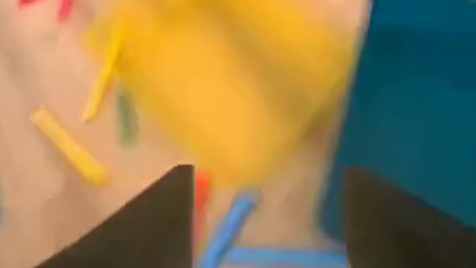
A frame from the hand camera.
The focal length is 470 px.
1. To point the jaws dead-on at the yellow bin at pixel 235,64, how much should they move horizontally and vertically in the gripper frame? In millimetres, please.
The gripper should go 2 millimetres left and 93 millimetres down.
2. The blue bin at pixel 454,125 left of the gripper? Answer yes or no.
No
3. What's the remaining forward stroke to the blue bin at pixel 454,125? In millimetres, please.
Still 336 millimetres.
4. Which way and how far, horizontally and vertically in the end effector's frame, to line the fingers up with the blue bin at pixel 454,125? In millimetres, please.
To line the gripper up with the blue bin at pixel 454,125 in its own frame, it should move 216 millimetres right and 129 millimetres down.
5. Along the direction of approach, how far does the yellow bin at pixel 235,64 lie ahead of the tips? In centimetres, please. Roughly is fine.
43 centimetres.
